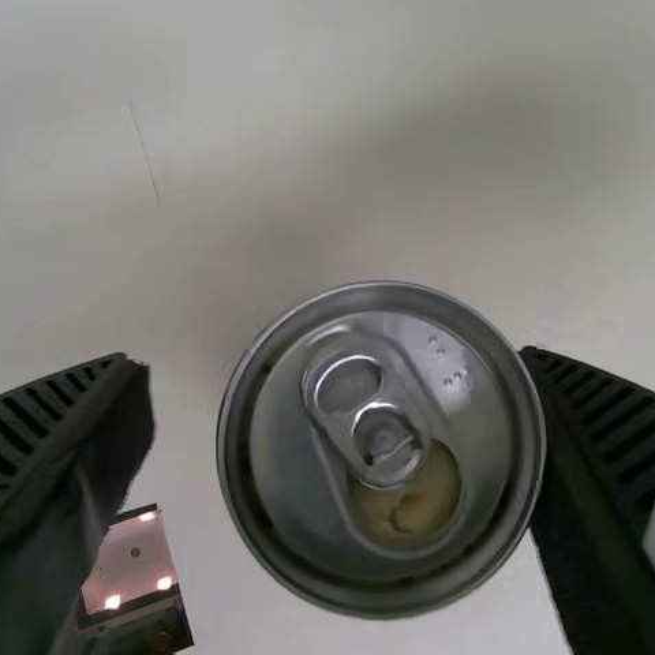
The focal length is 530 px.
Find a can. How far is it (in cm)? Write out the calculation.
Position in the image: (381, 442)
Edges: (308, 302), (456, 598)
Apparent size = sqrt((456 - 308)^2 + (598 - 302)^2) = 331 px
True size ≈ 6.1 cm
Distance from the camera = focal length * true size / apparent size = 530 * 6.1 / 331 = 9.8 cm
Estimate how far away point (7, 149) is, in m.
0.234
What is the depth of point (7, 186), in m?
0.231
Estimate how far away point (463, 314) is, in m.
0.106
